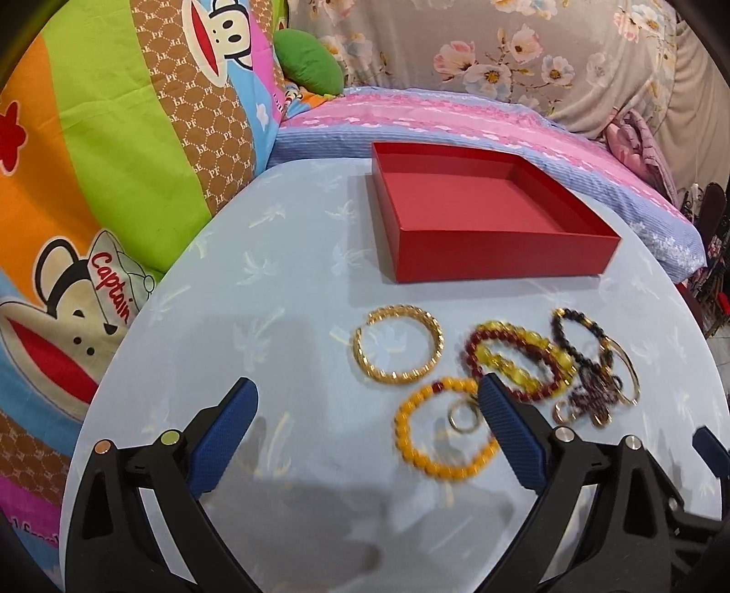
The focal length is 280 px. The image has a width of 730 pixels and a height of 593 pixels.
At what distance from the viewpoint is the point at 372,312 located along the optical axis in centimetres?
19.7

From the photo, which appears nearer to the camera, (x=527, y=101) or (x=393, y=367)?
(x=393, y=367)

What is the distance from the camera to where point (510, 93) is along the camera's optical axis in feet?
2.89

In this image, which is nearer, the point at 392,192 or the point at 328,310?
the point at 328,310

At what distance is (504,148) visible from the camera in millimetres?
435

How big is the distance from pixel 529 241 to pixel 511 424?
164 millimetres

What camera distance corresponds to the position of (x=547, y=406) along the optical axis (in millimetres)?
143

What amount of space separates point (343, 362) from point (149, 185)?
0.889ft

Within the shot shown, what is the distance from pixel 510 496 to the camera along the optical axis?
10.8cm

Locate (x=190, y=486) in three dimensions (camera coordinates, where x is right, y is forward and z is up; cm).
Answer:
(-4.7, 5.1, -5.1)

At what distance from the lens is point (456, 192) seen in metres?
0.34

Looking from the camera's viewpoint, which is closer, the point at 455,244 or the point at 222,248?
the point at 455,244

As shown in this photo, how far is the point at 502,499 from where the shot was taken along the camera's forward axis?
0.11m

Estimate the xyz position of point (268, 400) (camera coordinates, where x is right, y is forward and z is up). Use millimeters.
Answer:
(-58, 152, -62)

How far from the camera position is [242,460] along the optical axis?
0.12 metres

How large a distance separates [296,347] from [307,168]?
1.103 feet

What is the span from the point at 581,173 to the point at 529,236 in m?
0.45

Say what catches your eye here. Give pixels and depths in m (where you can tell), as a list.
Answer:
- orange bead bracelet (410, 433)
- gold ring (461, 419)
- open red box (483, 219): 0.292 m
- gold cuff bracelet (398, 342)
